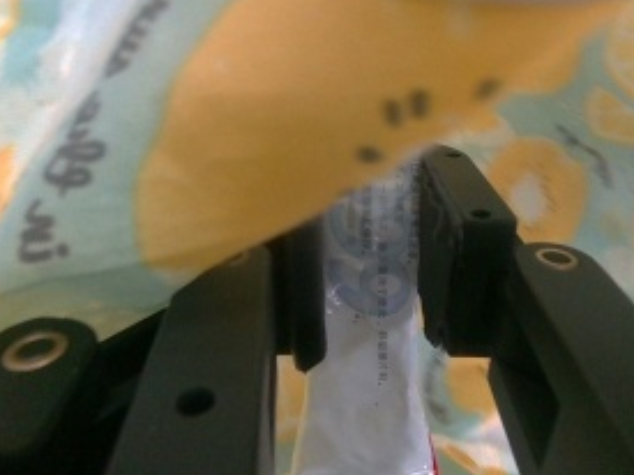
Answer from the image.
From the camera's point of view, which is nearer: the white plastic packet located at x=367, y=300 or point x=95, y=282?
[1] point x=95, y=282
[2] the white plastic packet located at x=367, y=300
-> 1
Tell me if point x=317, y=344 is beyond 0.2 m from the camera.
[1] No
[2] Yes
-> 1
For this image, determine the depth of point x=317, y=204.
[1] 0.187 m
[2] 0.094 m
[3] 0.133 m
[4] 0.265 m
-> 2
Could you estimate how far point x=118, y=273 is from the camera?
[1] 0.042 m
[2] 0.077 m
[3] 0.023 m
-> 2
